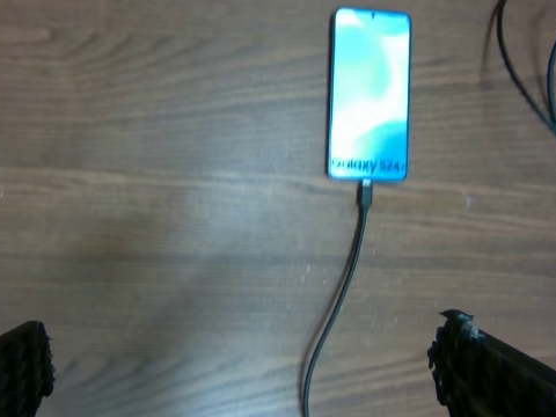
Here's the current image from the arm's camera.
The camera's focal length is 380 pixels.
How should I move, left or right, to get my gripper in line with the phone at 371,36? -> Right.
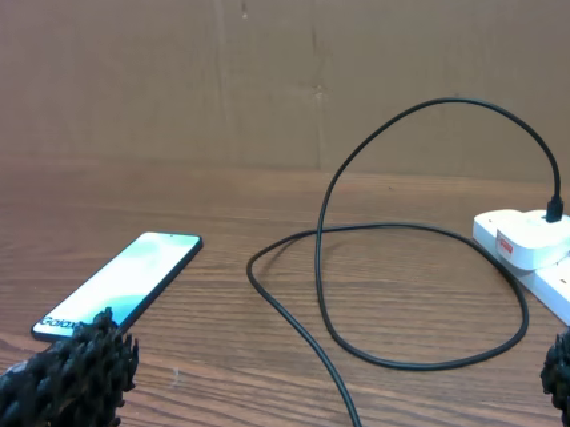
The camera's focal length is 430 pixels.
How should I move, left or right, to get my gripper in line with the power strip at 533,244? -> Right.
